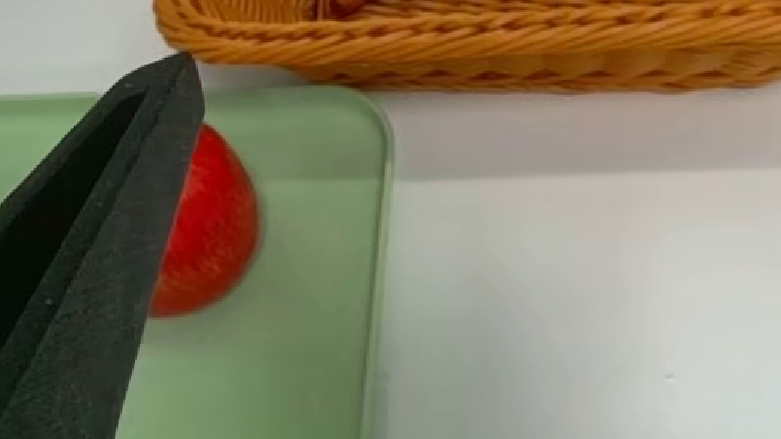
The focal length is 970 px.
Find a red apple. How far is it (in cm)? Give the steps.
Pixel: (216, 216)
Edges: (194, 310), (235, 156)
Size in the image = √((235 − 194)² + (310 − 156)²) = 159 px
Actual size ≈ 6.1 cm
Depth = focal length × actual size ÷ size in the image = 970 × 6.1 ÷ 159 = 37.2 cm
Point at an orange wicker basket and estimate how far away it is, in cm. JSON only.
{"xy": [613, 37], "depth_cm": 34.0}
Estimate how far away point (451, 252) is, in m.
0.397
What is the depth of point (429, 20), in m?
0.349
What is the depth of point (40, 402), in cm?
7.5
